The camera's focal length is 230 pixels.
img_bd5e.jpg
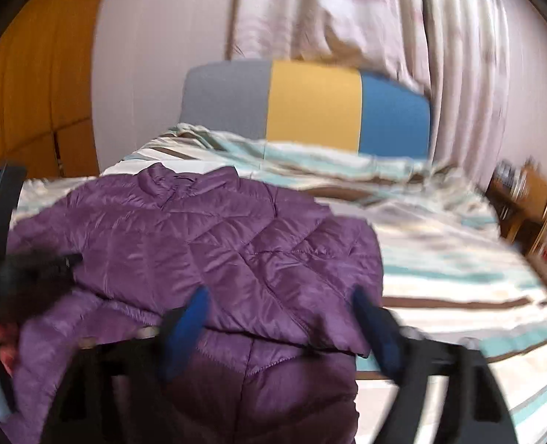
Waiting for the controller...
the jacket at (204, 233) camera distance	22.8 cm
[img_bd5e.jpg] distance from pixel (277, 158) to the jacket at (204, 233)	62.1 cm
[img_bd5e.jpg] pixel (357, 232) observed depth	24.0 cm
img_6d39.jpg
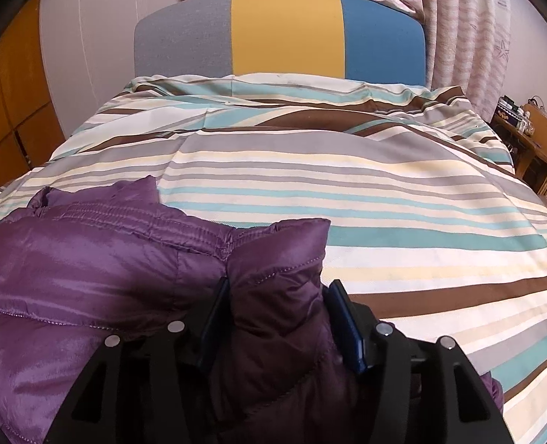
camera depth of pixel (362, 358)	6.2 cm
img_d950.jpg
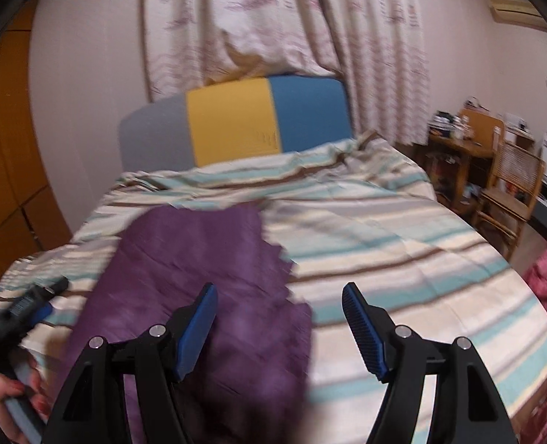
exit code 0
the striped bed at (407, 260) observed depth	32.7 cm
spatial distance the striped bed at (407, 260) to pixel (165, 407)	38.2 cm
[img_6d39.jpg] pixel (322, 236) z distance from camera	11.2 cm
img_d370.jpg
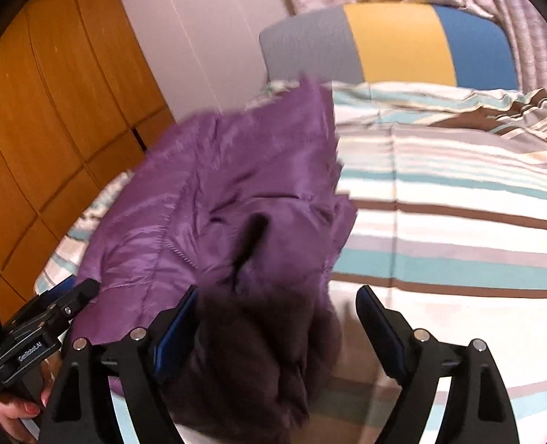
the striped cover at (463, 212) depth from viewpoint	16.2 cm
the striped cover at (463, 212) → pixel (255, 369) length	21.9 cm
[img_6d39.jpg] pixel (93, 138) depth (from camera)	33.3 cm
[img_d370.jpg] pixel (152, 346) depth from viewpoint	6.2 cm
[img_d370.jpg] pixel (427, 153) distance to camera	23.4 cm
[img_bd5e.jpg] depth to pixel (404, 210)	33.1 cm
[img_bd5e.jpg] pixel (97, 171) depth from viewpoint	131.7 cm
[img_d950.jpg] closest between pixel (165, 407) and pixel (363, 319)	pixel (165, 407)
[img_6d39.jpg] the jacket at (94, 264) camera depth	9.6 cm
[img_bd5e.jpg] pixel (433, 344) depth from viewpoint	6.2 cm
